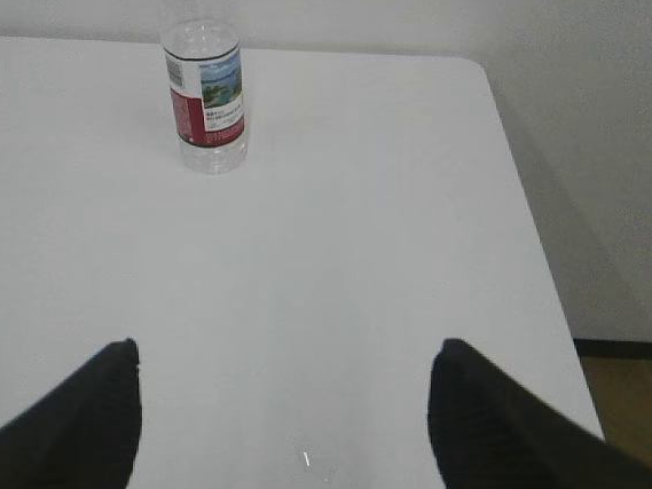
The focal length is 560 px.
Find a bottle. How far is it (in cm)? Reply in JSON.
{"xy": [199, 44], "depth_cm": 43.3}
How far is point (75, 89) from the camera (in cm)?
60.9
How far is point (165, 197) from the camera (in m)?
0.507
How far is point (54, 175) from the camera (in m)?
0.522
